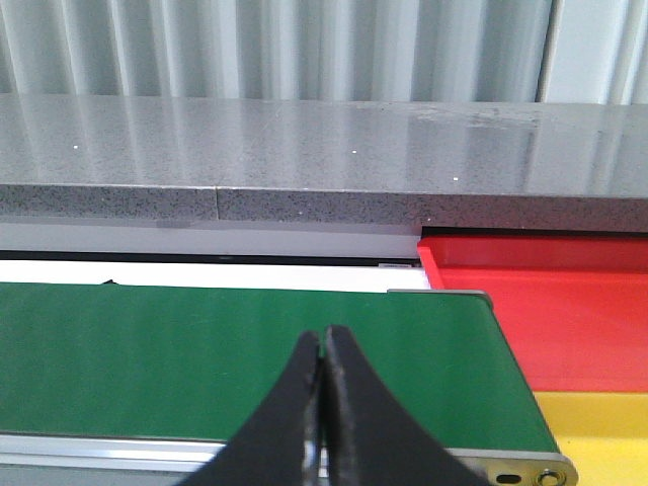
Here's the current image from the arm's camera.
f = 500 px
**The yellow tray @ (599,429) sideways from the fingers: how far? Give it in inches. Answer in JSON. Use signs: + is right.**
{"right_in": 7.1}

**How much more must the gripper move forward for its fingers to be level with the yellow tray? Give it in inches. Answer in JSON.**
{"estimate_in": 6.7}

